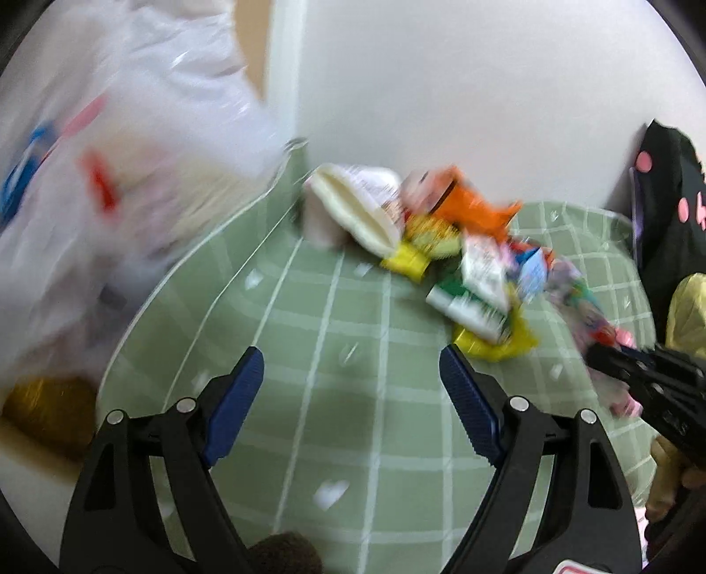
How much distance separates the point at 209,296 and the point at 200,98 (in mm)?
147

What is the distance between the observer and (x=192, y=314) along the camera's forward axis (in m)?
0.147

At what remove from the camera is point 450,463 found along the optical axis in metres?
0.126

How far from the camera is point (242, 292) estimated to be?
0.645 ft

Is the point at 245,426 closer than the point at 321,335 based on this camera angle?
Yes

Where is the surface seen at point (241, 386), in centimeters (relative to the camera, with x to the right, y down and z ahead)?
(-3.9, 3.7, 8.6)

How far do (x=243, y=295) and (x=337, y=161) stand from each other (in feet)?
0.727

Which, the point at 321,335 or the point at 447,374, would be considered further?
the point at 321,335

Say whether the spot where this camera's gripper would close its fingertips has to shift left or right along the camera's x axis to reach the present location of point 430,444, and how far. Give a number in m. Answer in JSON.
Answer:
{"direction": "right", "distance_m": 0.047}

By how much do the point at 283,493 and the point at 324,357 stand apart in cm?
9.0

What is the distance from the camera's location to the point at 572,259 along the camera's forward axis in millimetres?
269

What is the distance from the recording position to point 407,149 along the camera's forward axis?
12.14 inches

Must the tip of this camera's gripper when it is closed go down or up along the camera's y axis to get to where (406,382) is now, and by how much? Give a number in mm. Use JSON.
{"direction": "down", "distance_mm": 29}

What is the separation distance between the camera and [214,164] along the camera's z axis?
0.147 meters

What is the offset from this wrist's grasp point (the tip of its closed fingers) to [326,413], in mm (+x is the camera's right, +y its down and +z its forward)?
(-14, 41, 12)

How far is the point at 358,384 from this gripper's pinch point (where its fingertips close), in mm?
40

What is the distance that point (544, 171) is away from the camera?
0.960ft

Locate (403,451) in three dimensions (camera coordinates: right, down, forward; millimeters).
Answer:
(30, 96, 131)

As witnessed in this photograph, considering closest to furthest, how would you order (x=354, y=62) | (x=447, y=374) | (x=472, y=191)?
(x=447, y=374), (x=472, y=191), (x=354, y=62)

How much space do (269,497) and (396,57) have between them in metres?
0.401

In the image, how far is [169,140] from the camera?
115 mm

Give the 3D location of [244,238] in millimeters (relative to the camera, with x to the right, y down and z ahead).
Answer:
(-83, -35, 199)

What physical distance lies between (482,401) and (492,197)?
1.126 feet

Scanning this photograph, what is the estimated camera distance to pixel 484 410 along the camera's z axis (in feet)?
0.227

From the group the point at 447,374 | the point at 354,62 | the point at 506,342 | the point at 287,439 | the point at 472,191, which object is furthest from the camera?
the point at 354,62

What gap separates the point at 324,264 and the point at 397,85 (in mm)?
230
